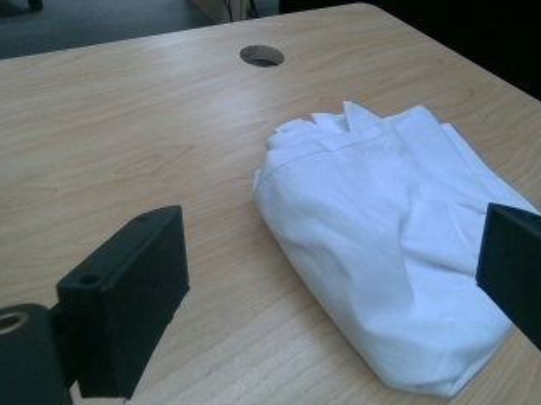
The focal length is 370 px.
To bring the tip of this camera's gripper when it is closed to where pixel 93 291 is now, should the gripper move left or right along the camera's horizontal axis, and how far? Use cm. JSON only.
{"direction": "left", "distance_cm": 4.6}

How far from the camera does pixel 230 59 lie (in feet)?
1.303

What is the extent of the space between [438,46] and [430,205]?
345 mm

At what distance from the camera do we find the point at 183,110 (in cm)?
33.0

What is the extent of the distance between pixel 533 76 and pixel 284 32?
606 millimetres

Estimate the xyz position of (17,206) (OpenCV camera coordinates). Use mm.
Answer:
(-163, 3, 247)

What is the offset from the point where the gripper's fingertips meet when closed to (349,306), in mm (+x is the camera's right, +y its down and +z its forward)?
(23, 45, 70)

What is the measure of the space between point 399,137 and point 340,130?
1.75 inches

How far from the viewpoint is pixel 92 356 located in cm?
6.6

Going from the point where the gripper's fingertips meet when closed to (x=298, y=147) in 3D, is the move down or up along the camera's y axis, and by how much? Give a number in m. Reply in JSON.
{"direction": "up", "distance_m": 0.041}

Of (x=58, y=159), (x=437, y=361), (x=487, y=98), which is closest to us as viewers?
(x=437, y=361)

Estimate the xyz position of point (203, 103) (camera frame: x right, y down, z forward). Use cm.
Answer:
(-6.1, -9.1, 34.1)

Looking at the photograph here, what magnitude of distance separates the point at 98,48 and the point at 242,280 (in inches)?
11.98

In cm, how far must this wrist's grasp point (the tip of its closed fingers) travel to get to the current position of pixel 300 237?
8.9

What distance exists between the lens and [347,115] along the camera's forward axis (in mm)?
280

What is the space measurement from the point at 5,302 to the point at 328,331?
0.176 metres

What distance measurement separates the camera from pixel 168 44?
404 millimetres

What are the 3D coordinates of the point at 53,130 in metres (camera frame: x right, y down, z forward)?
(-0.170, -0.056, 0.297)

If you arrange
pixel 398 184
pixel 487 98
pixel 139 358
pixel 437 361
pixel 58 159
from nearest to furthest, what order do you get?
pixel 139 358 → pixel 437 361 → pixel 398 184 → pixel 58 159 → pixel 487 98

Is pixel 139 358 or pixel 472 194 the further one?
pixel 472 194

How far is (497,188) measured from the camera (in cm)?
26.5

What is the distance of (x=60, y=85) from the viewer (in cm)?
33.7

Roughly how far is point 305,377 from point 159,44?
0.363 meters

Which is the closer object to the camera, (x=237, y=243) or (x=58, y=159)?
(x=237, y=243)

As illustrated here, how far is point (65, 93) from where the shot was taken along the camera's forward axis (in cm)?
33.0

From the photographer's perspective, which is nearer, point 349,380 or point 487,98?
point 349,380

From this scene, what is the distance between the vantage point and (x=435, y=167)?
26.7 cm
